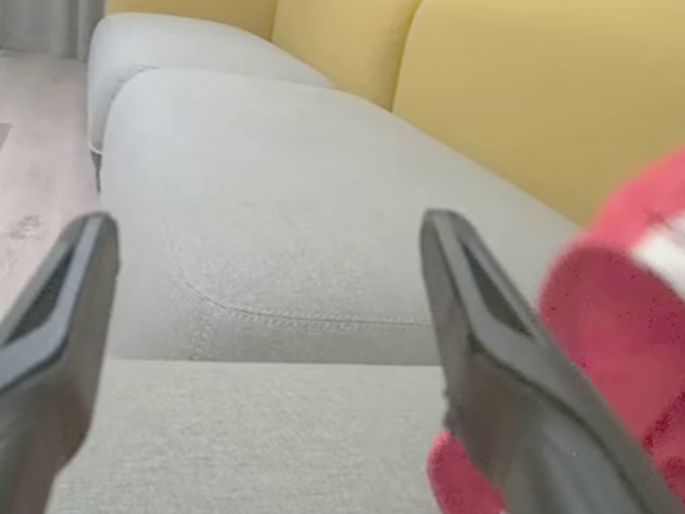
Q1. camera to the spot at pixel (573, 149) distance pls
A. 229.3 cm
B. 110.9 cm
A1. B.

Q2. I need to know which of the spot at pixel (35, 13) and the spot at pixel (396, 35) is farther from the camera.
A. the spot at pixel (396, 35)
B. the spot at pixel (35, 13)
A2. B.

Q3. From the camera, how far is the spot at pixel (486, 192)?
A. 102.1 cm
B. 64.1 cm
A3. A.

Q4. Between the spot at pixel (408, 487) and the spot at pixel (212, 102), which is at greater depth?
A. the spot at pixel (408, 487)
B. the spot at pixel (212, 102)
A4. B.

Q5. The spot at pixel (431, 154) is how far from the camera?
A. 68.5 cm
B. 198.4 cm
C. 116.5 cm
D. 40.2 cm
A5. C.

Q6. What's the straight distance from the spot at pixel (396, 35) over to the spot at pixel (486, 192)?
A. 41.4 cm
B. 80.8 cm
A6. B.

